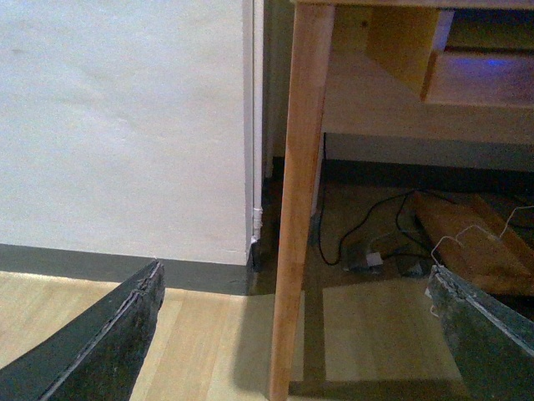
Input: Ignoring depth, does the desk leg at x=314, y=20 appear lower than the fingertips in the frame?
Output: No.
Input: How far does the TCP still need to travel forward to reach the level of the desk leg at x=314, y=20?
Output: Moving straight along its axis, the tool tip reaches the level of the desk leg at x=314, y=20 after 27.7cm.
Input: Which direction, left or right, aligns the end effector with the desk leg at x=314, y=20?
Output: In the photo, the desk leg at x=314, y=20 is found to the right of the gripper.
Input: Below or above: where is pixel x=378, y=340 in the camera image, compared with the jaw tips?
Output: In the camera image, pixel x=378, y=340 is below the jaw tips.
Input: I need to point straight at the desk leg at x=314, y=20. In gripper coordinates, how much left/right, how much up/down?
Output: Aligning the claw with the desk leg at x=314, y=20 in the gripper frame takes 3.6cm to the right and 6.4cm up.
